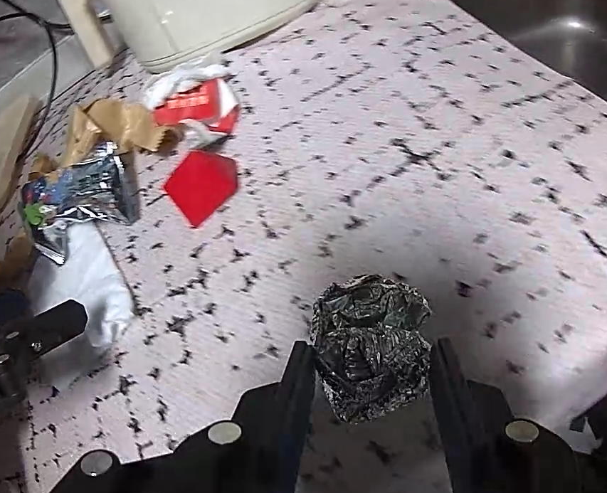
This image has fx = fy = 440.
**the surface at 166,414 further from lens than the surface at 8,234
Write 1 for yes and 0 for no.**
0

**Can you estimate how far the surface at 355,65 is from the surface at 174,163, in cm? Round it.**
15 centimeters

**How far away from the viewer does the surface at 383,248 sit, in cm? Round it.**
21 centimeters

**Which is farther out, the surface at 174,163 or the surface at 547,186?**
the surface at 174,163

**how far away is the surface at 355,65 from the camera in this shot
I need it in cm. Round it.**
30 centimeters

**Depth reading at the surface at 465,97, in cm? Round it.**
24 centimeters

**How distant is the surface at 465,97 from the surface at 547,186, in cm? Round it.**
8 centimeters

